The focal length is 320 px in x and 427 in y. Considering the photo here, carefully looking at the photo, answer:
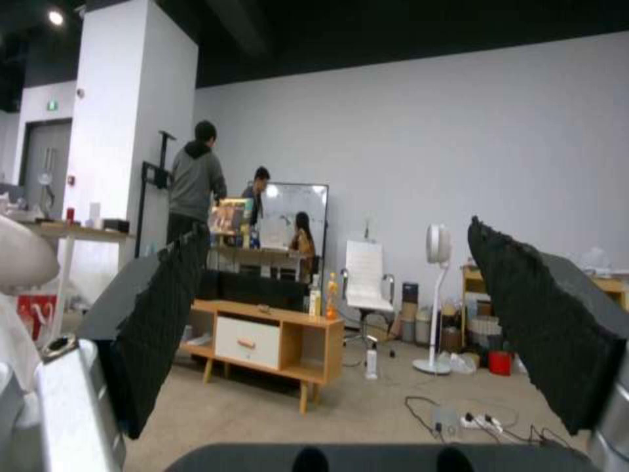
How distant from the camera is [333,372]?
1.787 metres

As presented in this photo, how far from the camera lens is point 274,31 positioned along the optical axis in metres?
5.217

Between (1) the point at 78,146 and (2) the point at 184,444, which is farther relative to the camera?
(1) the point at 78,146

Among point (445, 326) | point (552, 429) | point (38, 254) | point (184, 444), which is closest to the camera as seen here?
point (184, 444)

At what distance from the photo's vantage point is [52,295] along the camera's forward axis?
218.7 centimetres

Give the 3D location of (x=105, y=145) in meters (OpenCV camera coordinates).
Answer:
(-2.554, -0.804, 3.780)

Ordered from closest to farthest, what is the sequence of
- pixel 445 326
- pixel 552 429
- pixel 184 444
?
pixel 184 444, pixel 552 429, pixel 445 326

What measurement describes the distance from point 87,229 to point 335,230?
9.628 ft

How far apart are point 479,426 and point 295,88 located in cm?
435.0

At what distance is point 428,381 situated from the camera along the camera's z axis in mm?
2468

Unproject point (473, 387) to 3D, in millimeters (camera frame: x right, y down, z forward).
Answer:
(1202, 881, 2441)

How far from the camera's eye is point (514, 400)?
2248 millimetres

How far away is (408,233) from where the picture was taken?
13.582ft

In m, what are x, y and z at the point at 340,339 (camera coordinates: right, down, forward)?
(0.136, 0.465, 1.881)

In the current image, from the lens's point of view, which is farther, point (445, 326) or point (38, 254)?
point (445, 326)

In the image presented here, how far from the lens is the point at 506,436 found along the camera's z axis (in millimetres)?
1673

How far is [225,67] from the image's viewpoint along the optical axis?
18.266 feet

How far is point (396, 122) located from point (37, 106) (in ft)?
21.140

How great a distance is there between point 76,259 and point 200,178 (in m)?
1.738

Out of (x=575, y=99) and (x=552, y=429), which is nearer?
(x=552, y=429)

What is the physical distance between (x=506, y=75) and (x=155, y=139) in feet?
14.440

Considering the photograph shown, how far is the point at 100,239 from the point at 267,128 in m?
3.044

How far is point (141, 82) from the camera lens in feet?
12.318
